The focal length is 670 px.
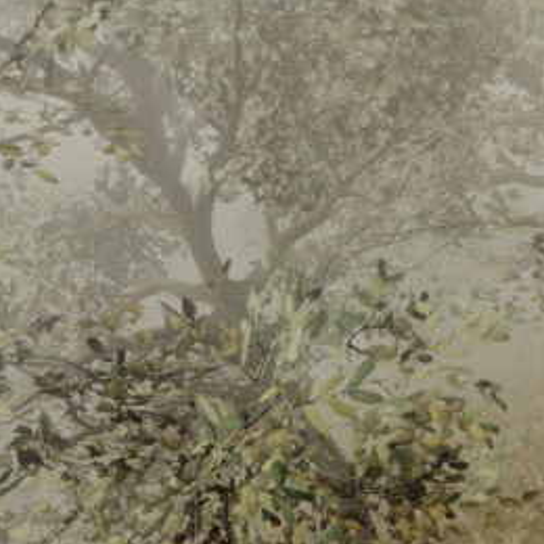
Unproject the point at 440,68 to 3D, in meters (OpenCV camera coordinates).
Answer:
(1.94, -2.29, 7.54)

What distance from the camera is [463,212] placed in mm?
11207

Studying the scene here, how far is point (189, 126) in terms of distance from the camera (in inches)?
426

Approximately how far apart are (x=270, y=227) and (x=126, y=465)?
5419mm

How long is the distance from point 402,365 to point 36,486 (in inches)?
126

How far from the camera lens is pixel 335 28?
7362 millimetres

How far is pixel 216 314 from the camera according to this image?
945cm

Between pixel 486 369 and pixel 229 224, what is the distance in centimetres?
2199

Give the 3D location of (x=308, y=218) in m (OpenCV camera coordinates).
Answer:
(0.59, -0.74, 9.73)

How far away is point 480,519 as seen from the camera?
8.54 metres

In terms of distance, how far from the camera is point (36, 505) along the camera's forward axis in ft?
18.5

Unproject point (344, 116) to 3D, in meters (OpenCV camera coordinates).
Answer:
(0.93, -1.88, 8.25)

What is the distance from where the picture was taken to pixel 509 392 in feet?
46.8

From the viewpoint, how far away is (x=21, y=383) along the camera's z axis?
498 inches

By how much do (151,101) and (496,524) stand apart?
280 inches

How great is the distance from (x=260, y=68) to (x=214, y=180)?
5.00 feet

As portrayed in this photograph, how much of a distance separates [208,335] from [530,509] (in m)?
4.34
